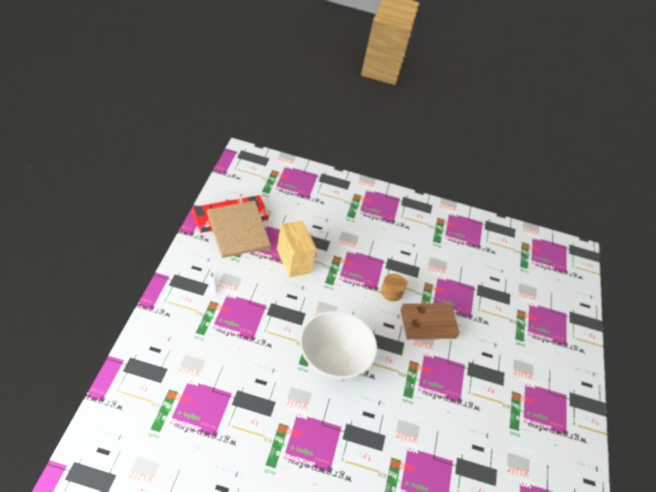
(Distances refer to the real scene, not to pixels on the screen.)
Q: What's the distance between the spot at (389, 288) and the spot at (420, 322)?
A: 8 centimetres
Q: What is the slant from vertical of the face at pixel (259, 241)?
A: 77°
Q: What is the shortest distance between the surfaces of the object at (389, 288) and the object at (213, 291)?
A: 27 centimetres
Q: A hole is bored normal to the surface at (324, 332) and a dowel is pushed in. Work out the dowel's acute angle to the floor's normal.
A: 56°
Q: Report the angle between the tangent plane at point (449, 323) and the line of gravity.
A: 90°
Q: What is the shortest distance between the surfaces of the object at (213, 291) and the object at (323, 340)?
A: 16 centimetres
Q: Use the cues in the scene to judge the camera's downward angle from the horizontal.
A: 48°
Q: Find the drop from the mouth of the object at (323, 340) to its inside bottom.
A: 5 centimetres
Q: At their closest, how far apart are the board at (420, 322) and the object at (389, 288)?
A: 2 centimetres
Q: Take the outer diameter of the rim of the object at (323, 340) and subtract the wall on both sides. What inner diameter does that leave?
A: 11 centimetres
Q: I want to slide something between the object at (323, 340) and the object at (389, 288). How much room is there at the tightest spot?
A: 10 centimetres
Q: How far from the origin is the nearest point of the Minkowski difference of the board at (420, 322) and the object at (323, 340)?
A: 8 centimetres
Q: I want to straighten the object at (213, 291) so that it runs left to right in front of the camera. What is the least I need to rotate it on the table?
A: 78°
